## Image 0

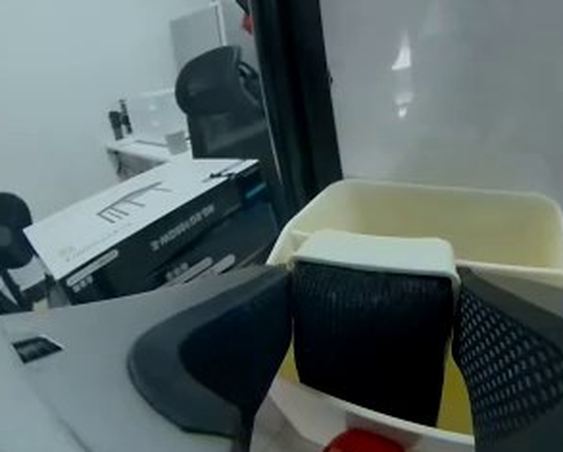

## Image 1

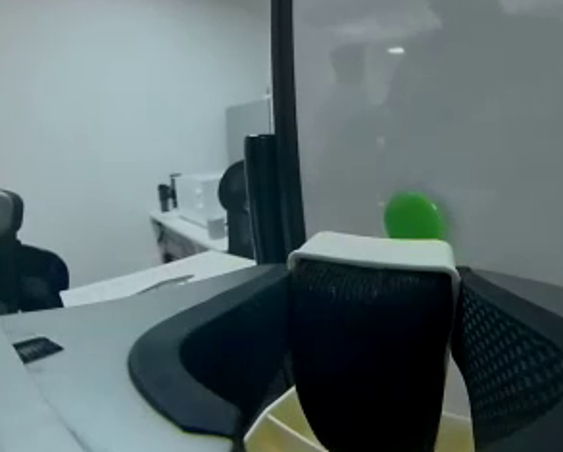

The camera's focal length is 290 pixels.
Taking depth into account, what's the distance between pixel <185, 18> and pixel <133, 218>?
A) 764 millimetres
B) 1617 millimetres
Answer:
B) 1617 millimetres
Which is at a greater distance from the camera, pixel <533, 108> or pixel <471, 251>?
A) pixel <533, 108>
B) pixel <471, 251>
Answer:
B) pixel <471, 251>
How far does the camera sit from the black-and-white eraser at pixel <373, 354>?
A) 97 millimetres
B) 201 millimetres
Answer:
A) 97 millimetres
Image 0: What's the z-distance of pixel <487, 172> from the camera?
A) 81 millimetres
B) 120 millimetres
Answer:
B) 120 millimetres
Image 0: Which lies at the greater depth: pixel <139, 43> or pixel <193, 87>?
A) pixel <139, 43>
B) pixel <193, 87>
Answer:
A) pixel <139, 43>
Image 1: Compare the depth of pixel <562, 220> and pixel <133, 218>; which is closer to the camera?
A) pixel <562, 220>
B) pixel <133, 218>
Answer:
A) pixel <562, 220>
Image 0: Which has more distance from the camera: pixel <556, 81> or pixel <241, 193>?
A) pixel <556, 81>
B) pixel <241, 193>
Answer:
B) pixel <241, 193>
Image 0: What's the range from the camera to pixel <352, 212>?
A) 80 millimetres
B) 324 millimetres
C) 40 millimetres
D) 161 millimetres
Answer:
D) 161 millimetres
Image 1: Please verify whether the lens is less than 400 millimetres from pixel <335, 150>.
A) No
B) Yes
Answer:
B) Yes
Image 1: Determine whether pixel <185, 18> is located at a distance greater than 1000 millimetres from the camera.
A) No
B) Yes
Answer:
B) Yes
